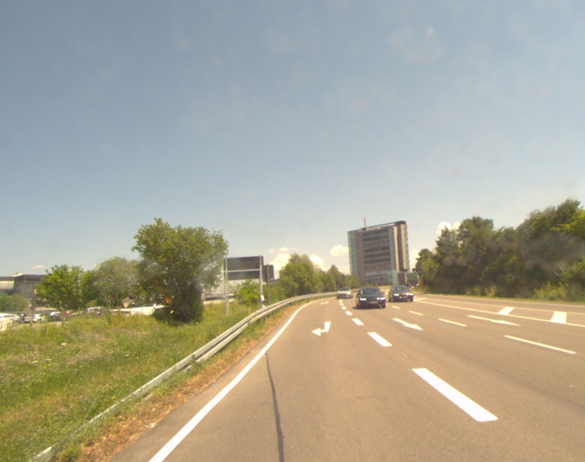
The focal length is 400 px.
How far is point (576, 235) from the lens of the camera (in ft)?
95.4

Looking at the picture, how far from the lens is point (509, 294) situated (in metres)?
33.4

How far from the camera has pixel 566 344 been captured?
8.64 meters

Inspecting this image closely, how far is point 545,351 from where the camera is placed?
26.0 feet

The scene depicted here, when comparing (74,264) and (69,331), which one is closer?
(69,331)

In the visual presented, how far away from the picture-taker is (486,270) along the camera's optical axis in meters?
43.1

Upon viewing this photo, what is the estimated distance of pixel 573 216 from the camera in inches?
1147

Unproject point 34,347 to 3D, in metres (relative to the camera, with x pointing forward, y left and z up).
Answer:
(17.83, 10.14, -4.86)

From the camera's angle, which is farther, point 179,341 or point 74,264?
point 74,264

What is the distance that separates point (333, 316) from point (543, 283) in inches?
853

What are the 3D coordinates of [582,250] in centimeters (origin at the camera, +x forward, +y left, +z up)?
(2756, -2289, -134)

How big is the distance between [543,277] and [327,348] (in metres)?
28.6

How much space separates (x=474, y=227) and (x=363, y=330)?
4619cm

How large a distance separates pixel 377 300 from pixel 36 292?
2688 inches

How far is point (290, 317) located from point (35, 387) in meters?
16.1

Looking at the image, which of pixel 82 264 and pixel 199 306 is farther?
pixel 82 264

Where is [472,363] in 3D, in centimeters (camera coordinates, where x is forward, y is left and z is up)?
(738, -373, -271)

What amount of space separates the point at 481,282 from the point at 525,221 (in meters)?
11.3

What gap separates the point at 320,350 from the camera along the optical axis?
407 inches

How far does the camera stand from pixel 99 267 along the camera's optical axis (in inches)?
2450

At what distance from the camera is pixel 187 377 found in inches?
287

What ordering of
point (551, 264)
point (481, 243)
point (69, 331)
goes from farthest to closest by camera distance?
1. point (481, 243)
2. point (551, 264)
3. point (69, 331)

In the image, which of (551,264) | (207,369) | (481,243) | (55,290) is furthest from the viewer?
(55,290)
